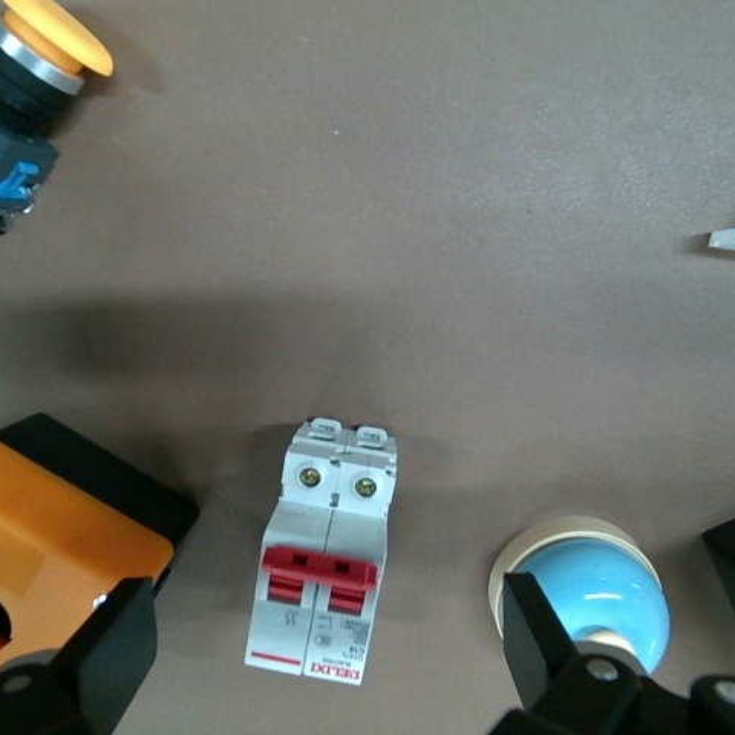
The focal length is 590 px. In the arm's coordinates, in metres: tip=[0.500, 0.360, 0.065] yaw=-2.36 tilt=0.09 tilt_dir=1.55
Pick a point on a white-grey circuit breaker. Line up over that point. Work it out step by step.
White-grey circuit breaker: at (325, 552)
Going straight down, the gripper lands at: (329, 585)
Offset right in the image ≈ -0.001 m
Offset up in the image ≈ 0.007 m
Image right, in the arm's axes = (cos(yaw), sin(yaw)) = (cos(-2.36), sin(-2.36)) = (-0.710, -0.704)
Image up, in the arm's axes = (-sin(yaw), cos(yaw)) = (0.704, -0.710)
Move = offset right * image right + offset up * image up = -0.001 * (-0.710, -0.704) + 0.007 * (0.704, -0.710) = (0.006, -0.004) m
New position = tip + move = (0.500, 0.360) + (0.006, -0.004) = (0.506, 0.356) m
Length of the move = sqrt(0.006^2 + (-0.004)^2) = 0.007 m
Lined up already (within 0.02 m)? 0.007 < 0.02, so yes
